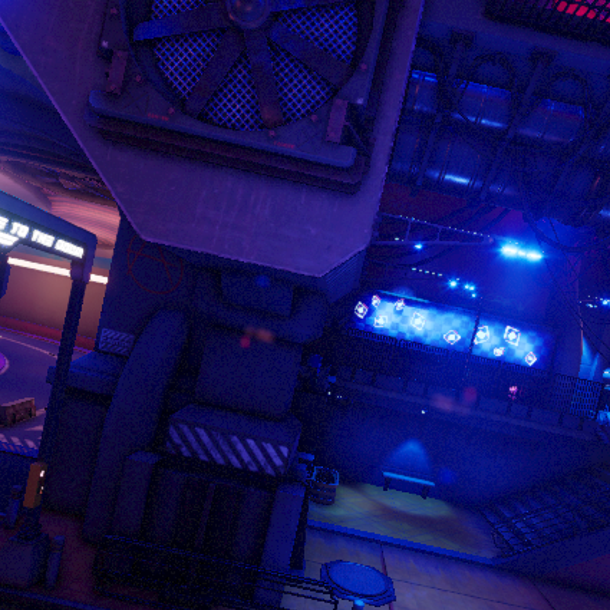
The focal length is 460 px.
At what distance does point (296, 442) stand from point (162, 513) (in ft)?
12.0

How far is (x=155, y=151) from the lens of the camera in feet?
27.9

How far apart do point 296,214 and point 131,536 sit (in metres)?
7.79

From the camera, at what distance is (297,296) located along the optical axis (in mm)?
10772

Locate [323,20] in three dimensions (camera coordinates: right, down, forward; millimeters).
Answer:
(344, -4419, 7936)

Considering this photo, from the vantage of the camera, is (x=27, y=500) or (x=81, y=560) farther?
(x=81, y=560)

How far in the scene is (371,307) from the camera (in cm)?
2783

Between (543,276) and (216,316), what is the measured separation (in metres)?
23.9

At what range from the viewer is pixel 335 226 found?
8104 mm

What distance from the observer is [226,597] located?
9.60 metres

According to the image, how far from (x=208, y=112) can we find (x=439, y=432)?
57.0 ft

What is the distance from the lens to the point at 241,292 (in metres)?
10.6

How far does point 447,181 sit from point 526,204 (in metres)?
1.92

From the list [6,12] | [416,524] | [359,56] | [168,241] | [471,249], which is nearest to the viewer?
[359,56]

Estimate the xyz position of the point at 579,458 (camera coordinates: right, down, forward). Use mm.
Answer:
(12917, 7232, 19873)

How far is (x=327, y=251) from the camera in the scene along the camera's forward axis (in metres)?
8.07

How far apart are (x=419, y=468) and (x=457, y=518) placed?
9.92ft

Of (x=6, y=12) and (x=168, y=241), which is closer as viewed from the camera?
(x=168, y=241)

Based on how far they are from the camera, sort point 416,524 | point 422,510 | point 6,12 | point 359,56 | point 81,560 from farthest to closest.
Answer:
point 422,510, point 416,524, point 81,560, point 6,12, point 359,56

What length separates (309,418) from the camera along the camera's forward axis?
15.0m

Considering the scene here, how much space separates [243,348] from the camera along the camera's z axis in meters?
11.0

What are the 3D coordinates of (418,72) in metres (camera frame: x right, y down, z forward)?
(2.36, -4.65, 9.90)

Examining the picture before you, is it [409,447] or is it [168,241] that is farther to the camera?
[409,447]
